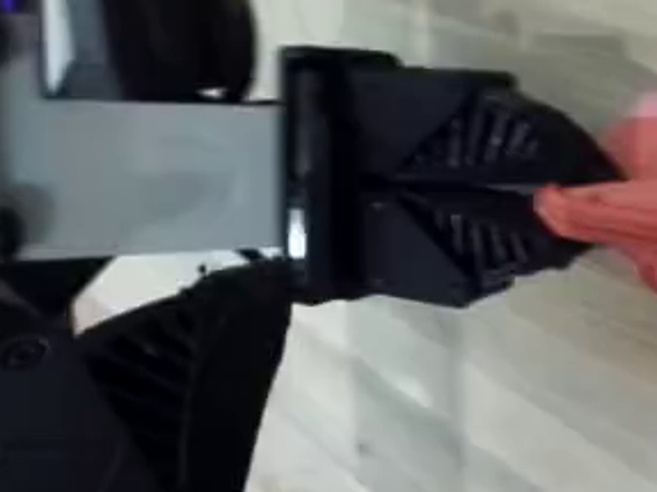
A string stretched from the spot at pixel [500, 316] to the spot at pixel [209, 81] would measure 0.188 m.
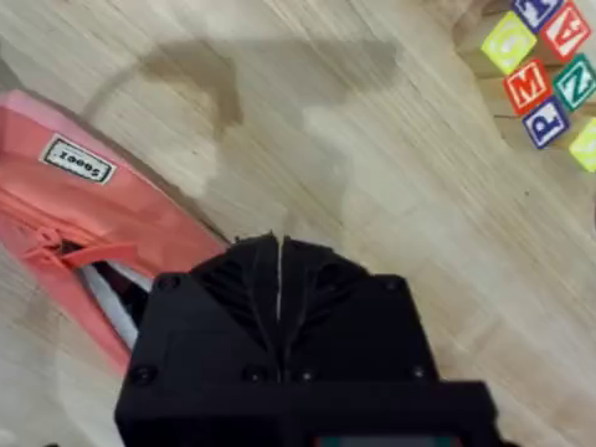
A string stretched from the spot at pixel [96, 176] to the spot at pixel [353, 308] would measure 0.168 m.
